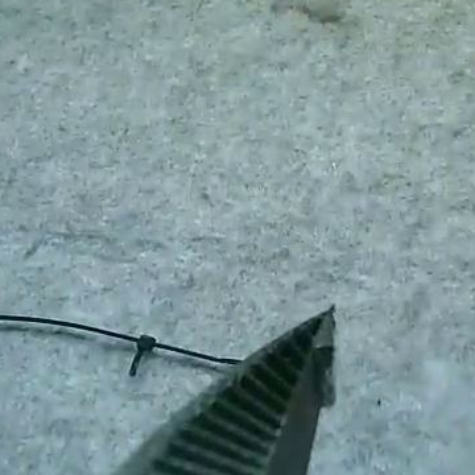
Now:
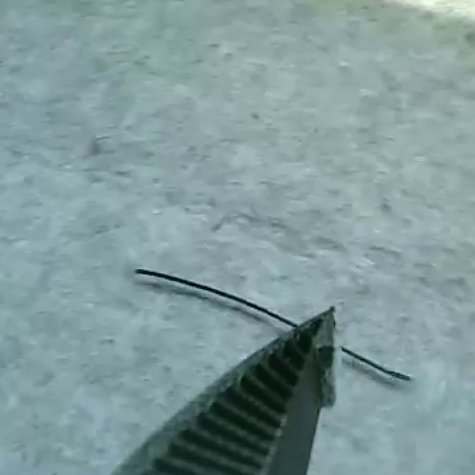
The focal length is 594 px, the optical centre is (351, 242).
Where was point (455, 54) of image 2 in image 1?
[261, 27]
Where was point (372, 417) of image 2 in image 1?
hidden
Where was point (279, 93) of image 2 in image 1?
[82, 99]
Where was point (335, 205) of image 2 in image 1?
[152, 203]
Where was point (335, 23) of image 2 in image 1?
[134, 18]
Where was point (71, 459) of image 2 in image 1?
out of view
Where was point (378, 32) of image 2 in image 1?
[178, 19]
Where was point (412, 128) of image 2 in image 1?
[222, 110]
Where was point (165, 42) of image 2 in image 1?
out of view
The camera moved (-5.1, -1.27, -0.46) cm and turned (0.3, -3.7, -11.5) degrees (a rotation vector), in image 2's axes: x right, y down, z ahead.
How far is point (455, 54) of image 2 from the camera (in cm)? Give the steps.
In image 1: (261, 27)
Lens distortion: small
Corrected for the turn = (261, 27) rotated by (-0.3, 3.7, 11.5) degrees = (344, 22)
Disparity in x = 344 - 455 = -111 px
Pixels from centre = 344 - 351 = -7 px
Depth = (focal length · move right - pixels from centre · move ahead) / disparity = (594 · (-5.1) - (-7) · (-0.46)) / (-111) = (-3029.4 - 3.22) / (-111) = -3032.62 / (-111) = 27.3 cm
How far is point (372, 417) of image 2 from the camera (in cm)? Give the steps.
In image 1: hidden, so can't triangulate
Depth by eye ≈ 20.3 cm
